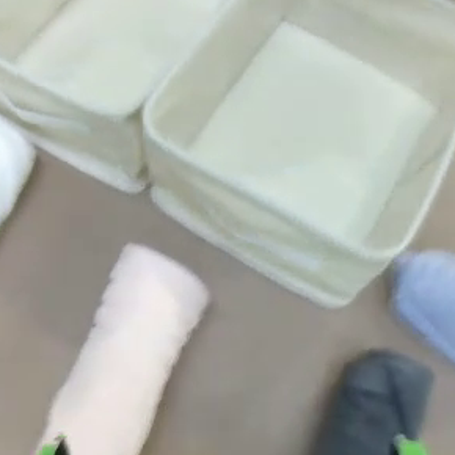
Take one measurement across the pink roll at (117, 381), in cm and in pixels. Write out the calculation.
Physical size ≈ 7.6 cm
Edge pixels: (74, 362), (160, 400)
Apparent size = √((160 - 74)² + (400 - 362)²) = 94 px
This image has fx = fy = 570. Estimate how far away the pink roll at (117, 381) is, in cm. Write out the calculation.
Depth = focal length · physical size / apparent size = 570 · 7.6 / 94 = 46.1 cm
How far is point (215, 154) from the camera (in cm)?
54.6
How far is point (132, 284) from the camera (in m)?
0.45
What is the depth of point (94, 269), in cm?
52.4
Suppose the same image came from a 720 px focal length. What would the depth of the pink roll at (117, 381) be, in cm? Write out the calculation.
Depth = focal length · physical size / apparent size = 720 · 7.6 / 94 = 58.2 cm
